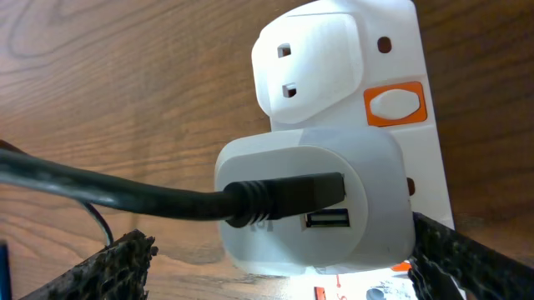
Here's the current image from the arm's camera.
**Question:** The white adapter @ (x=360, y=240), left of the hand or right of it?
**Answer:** Confirmed: right.

